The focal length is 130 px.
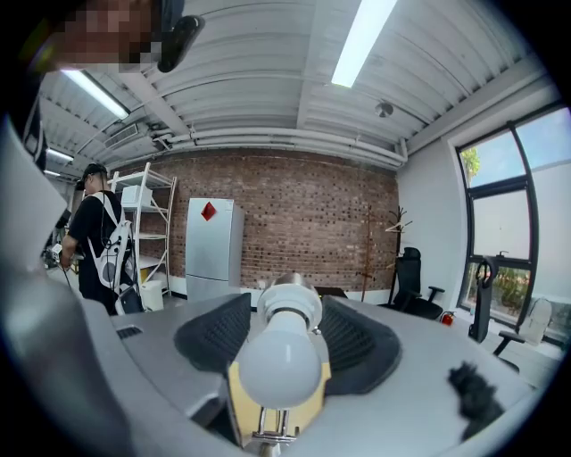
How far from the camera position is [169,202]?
5.867 feet

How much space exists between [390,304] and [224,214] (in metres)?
2.789

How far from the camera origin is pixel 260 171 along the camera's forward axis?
77.90 inches

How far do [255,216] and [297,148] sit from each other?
1272 mm

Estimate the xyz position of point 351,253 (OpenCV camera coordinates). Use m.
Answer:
(1.003, 0.380, 2.001)

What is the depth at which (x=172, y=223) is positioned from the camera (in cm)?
188.6

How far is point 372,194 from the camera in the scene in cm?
205.4

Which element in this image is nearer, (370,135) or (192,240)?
(192,240)

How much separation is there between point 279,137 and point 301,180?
72.4 centimetres

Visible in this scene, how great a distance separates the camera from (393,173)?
2.116 meters

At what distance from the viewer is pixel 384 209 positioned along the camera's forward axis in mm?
2062

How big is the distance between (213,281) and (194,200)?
3.000ft

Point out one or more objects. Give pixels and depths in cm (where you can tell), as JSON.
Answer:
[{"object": "white fridge", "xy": [212, 246], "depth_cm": 130.2}, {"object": "bulb", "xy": [278, 361]}]

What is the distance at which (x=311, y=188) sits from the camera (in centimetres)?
200.1

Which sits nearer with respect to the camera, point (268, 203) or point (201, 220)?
point (201, 220)

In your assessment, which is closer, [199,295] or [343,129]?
[199,295]

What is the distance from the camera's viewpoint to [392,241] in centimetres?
205.9

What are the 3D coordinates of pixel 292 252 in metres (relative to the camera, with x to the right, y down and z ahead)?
(0.062, 0.328, 1.966)
